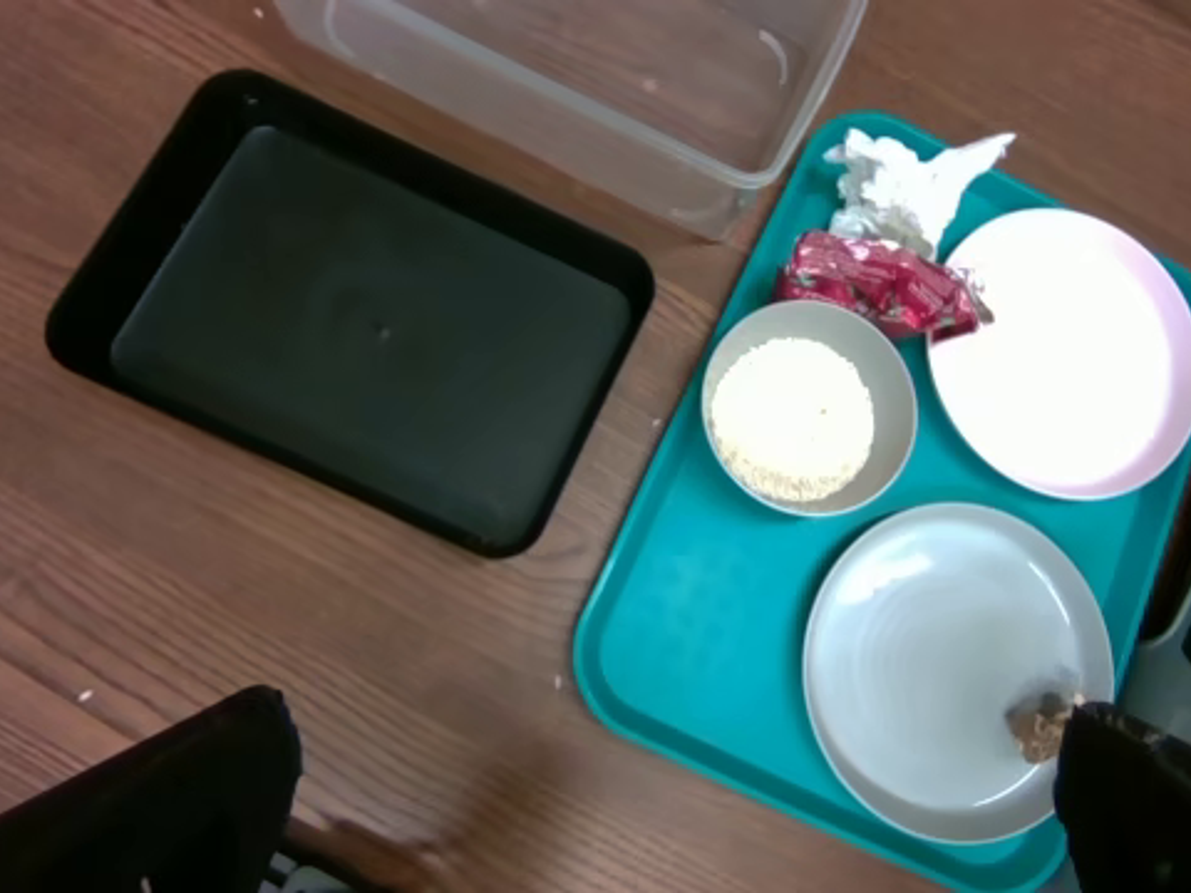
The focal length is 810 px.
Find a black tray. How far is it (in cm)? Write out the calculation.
Pixel: (326, 296)
Endpoints: (125, 202), (591, 423)
Size in the image = sqrt((591 - 125)^2 + (423 - 202)^2) = 516 px
Actual size: about 27.3 cm
Distance = focal length * actual size / size in the image = 810 * 27.3 / 516 = 42.9 cm
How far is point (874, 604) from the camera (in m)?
0.47
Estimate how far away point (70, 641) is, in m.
0.41
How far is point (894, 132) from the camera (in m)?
0.52
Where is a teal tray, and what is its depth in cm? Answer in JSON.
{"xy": [695, 611], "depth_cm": 45.5}
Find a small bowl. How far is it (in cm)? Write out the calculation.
Pixel: (812, 321)
Endpoints: (810, 301), (810, 514)
Size in the image = 514 - 301 = 213 px
Actual size: about 12.0 cm
Distance = focal length * actual size / size in the image = 810 * 12.0 / 213 = 45.6 cm
